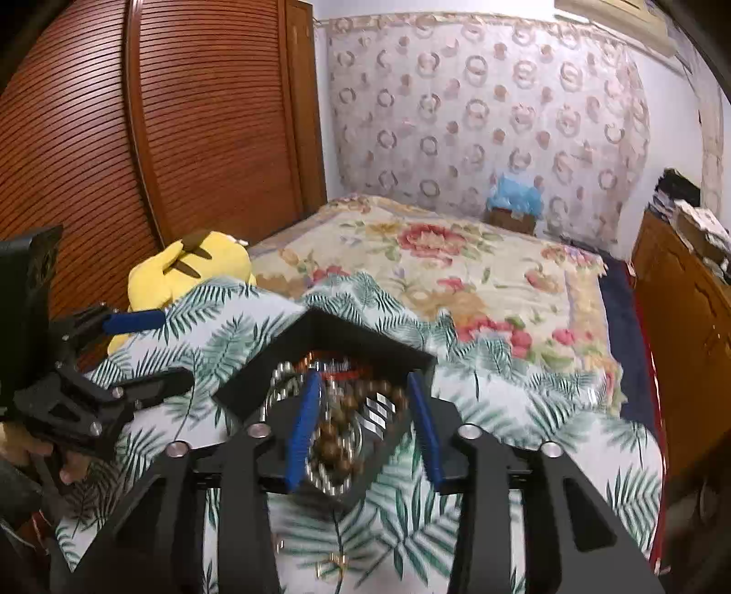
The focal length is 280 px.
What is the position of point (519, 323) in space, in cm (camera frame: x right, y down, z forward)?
(42.5, 4.1, 68.7)

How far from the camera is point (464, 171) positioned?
1.689 m

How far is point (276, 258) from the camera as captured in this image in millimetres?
902

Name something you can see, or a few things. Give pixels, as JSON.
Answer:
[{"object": "brown wooden bead bracelet", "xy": [337, 439]}]

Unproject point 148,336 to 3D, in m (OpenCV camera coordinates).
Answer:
(-0.318, 0.042, 0.326)

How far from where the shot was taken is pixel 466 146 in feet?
5.180

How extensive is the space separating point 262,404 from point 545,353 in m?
0.640

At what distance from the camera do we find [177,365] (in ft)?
0.930

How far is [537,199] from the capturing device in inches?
58.22

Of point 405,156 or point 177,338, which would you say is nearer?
point 177,338

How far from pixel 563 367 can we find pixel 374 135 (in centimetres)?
195.3

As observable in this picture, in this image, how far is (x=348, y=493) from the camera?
0.135 metres

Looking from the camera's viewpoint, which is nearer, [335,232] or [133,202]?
[133,202]

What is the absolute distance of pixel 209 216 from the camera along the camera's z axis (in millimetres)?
880

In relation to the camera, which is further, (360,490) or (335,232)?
(335,232)

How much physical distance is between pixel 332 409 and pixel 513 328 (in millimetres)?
621

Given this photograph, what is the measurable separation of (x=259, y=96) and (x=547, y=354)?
133.9 centimetres

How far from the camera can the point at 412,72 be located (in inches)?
54.64
